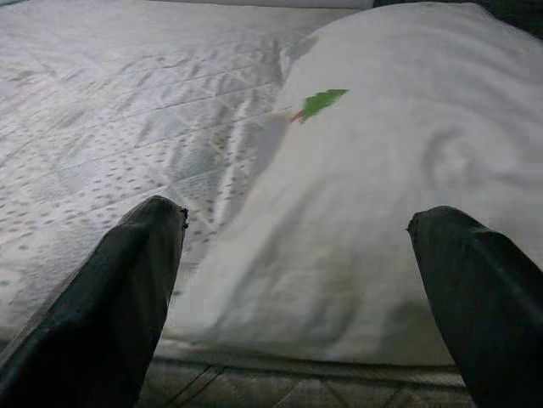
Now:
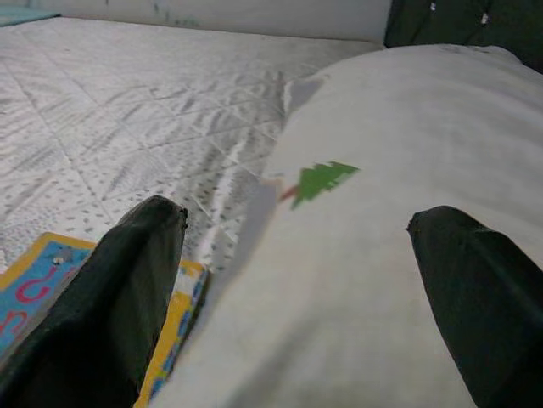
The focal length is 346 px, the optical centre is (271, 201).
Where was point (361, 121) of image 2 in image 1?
[350, 61]
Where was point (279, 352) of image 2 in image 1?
[301, 201]
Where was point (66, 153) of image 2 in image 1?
[94, 113]
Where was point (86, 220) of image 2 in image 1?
[125, 162]
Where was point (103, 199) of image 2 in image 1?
[136, 147]
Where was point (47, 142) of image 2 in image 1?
[75, 105]
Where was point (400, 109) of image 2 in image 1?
[380, 49]
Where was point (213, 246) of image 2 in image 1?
[232, 178]
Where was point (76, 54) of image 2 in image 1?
[80, 30]
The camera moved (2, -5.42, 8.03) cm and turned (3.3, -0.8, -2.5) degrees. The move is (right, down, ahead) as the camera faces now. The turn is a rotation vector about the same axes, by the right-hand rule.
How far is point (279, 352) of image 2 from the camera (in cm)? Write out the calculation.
Match in image 1: (301, 201)
Lens distortion: small
Corrected for the turn = (301, 201) rotated by (-3.3, 0.8, 2.5) degrees = (305, 222)
Parallax in y = 222 − 352 = -130 px
Pixels from centre = 222 − 201 = 21 px
Depth = (focal length × move down − pixels from centre × move ahead) ÷ parallax = (346 × (-5.42) − 21 × 8.03) ÷ (-130) = (-1875.32 − 168.63) ÷ (-130) = -2043.95 ÷ (-130) = 15.7 cm
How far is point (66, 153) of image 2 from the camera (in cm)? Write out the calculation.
Match in image 1: (94, 113)
Lens distortion: small
Corrected for the turn = (94, 113) rotated by (-3.3, 0.8, 2.5) degrees = (106, 127)
Parallax in x = 106 − 66 = 40 px
Pixels from centre = 106 − 271 = -165 px
Depth = (focal length × move right − pixels from centre × move ahead) ÷ parallax = (346 × 2 − (-165) × 8.03) ÷ 40 = (692 − (-1324.95)) ÷ 40 = 2016.95 ÷ 40 = 50.4 cm
